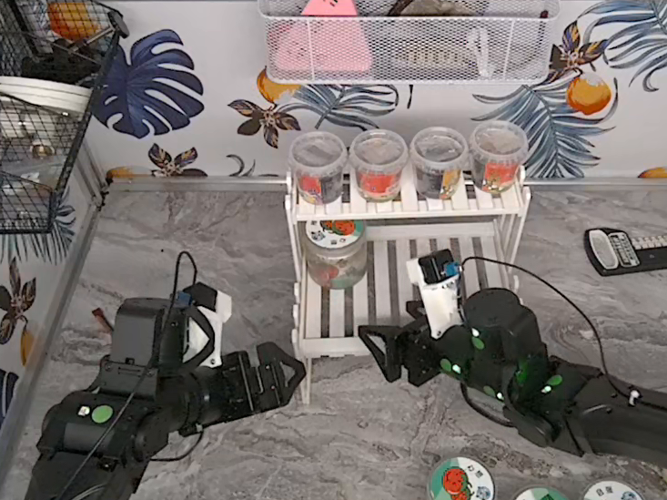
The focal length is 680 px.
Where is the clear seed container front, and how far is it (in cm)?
(378, 158), 79.5 cm
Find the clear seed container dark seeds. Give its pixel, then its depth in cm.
(440, 154), 80.1 cm
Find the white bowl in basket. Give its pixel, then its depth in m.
(52, 95), 0.813 m
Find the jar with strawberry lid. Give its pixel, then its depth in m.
(460, 491), 0.804 m
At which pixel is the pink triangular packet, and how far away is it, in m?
(328, 37), 0.962 m
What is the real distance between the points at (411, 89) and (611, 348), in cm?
52.5
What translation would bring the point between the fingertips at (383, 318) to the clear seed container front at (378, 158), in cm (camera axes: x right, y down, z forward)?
-0.5, -19.0, -4.6
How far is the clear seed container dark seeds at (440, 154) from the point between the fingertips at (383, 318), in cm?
21.2
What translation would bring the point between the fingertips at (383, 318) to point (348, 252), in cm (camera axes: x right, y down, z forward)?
-4.6, -8.2, 3.8
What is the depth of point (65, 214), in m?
1.194
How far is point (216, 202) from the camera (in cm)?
122.0
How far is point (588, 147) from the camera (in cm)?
122.8
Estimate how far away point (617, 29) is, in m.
1.041
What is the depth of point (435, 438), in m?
0.936
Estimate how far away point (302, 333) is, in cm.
87.8
